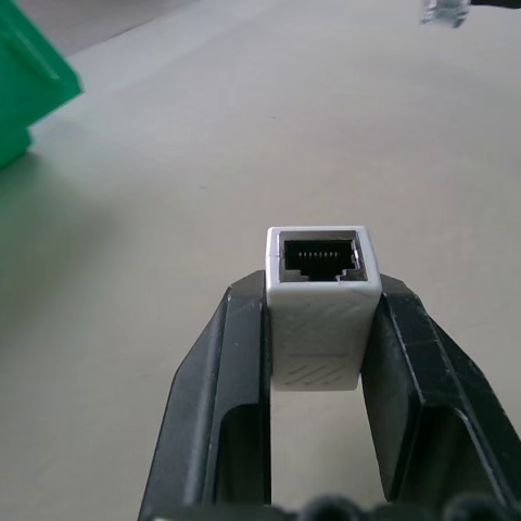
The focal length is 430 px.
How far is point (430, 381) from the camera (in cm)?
6.2
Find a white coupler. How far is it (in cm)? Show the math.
Pixel: (321, 284)
Edge pixels: (269, 308), (375, 308)
Size in the image = 375 - 269 = 106 px
Physical size ≈ 1.9 cm
Depth = focal length · physical size / size in the image = 430 · 1.9 / 106 = 7.7 cm
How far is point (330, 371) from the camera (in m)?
0.088
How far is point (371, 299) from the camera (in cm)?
7.6
